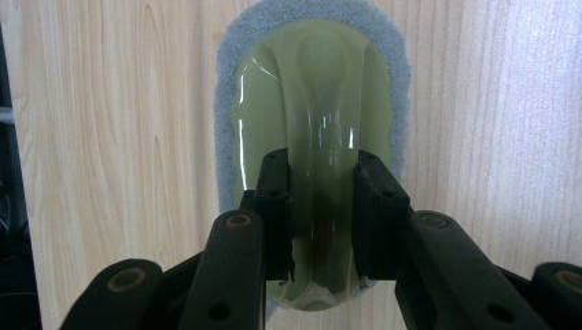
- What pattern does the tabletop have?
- It has a light wood-grain pattern.
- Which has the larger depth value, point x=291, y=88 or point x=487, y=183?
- Point x=487, y=183
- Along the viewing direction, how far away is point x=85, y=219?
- 0.283 m
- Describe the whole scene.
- A black robotic gripper is positioned over a scrubbing sponge with a glossy olive-green plastic handle and a rough grey pad. The sponge lies on a light wood-grain surface. A dark area is visible beyond the surface at the left edge.
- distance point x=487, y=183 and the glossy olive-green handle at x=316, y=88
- 0.120 m
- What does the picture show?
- A black gripper's jaws are on either side of the green handle of a grey scrubbing pad on a wood-patterned surface.
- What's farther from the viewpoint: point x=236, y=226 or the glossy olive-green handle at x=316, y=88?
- The glossy olive-green handle at x=316, y=88
